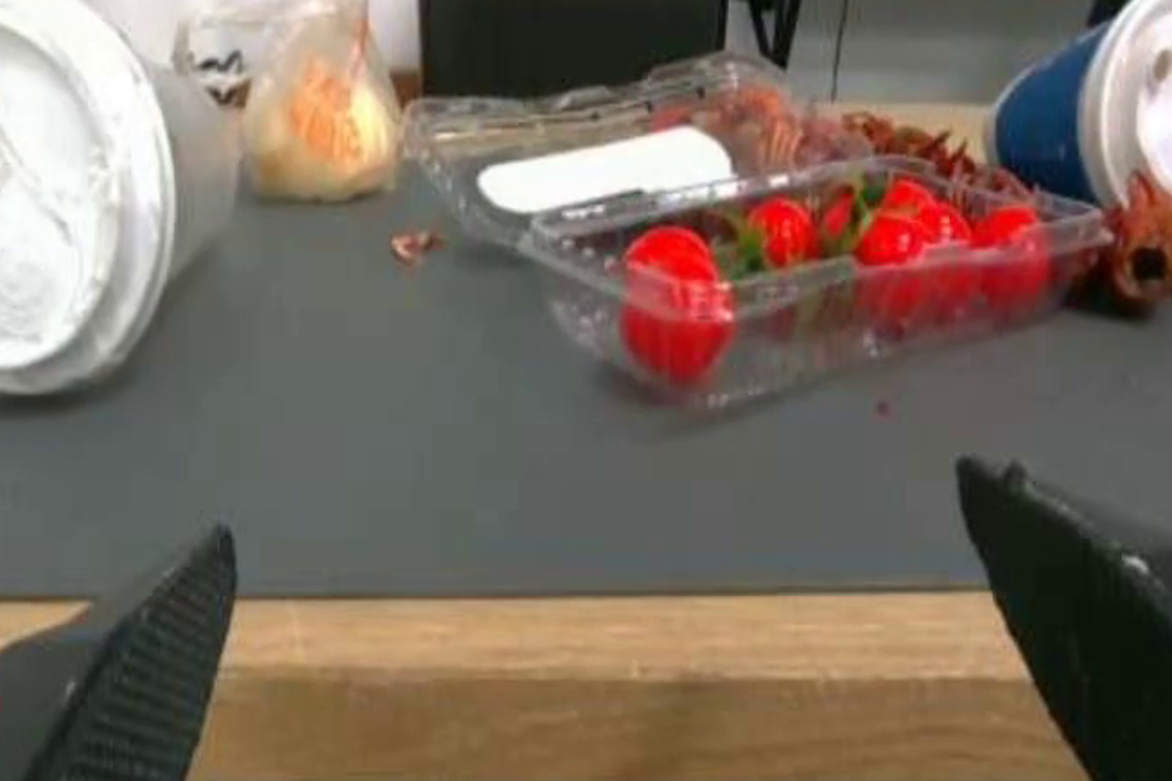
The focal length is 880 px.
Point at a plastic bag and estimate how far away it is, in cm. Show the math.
Pixel: (323, 103)
Edges: (250, 89), (393, 89)
Size in the image = 393 - 250 = 143 px
Physical size: about 7.3 cm
Distance = focal length * physical size / size in the image = 880 * 7.3 / 143 = 44.9 cm
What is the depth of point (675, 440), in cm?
24.3
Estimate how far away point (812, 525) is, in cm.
20.8
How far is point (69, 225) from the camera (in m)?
0.242
